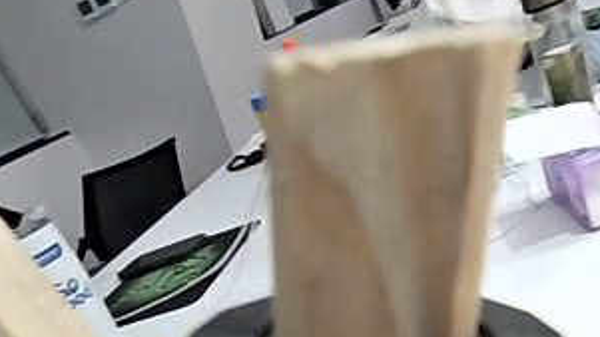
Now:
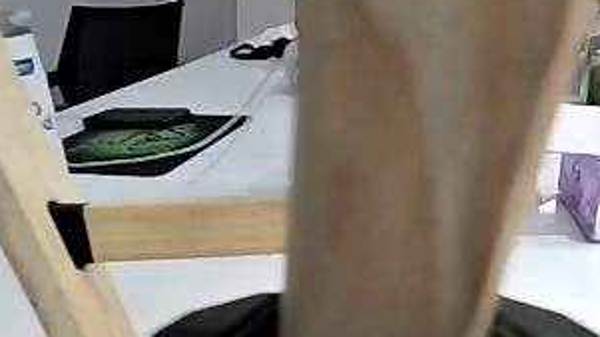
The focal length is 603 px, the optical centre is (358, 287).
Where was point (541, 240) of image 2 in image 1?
[538, 248]
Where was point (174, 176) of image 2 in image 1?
[207, 298]
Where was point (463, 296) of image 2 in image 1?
moved
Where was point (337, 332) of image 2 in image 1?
moved
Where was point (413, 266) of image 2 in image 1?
moved
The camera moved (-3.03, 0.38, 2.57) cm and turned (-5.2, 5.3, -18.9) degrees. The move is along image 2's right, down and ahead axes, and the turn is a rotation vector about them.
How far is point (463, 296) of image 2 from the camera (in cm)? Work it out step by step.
Same point in image 1: it moved, so can't triangulate
Estimated depth ~ 6.7 cm
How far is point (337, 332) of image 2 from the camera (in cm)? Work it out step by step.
Same point in image 1: it moved, so can't triangulate
Estimated depth ~ 7.1 cm
